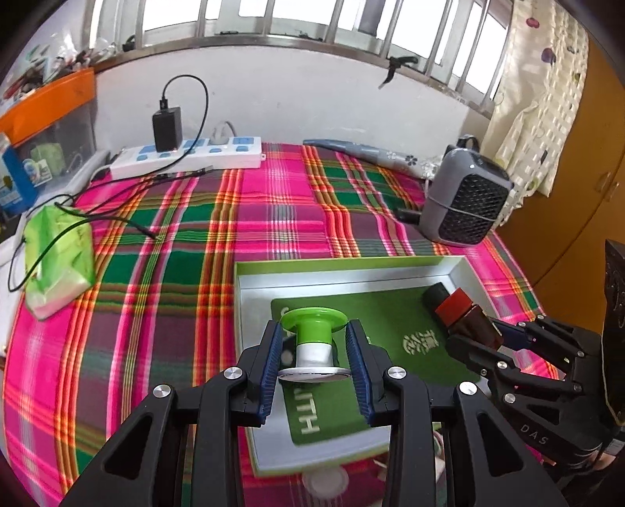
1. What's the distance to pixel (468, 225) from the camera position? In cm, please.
The depth is 25.6 cm.
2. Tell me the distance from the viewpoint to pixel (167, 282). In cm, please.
18.5 cm or so.
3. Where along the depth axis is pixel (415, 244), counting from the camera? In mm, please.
The camera is 282 mm from pixel (415, 244).
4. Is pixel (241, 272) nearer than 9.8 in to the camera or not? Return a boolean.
true
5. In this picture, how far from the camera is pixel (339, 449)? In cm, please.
Roughly 12.7 cm from the viewpoint.
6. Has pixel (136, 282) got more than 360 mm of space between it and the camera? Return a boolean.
false
